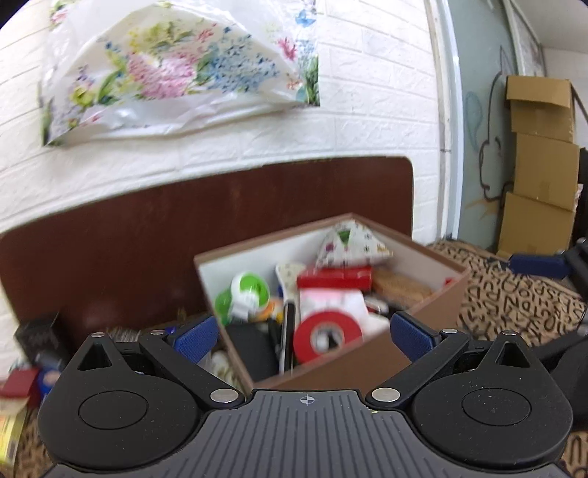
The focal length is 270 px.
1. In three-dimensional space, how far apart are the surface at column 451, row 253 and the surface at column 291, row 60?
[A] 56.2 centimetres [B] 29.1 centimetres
A
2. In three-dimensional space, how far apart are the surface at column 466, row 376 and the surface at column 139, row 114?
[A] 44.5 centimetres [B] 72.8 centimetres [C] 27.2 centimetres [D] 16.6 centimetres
A
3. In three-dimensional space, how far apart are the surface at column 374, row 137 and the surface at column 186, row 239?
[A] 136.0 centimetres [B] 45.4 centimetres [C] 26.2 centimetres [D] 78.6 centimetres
B
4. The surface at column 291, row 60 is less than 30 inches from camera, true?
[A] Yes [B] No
A
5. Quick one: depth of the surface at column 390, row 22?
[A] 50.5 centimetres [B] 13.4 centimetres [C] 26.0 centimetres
A
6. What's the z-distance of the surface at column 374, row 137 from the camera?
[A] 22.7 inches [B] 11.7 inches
A
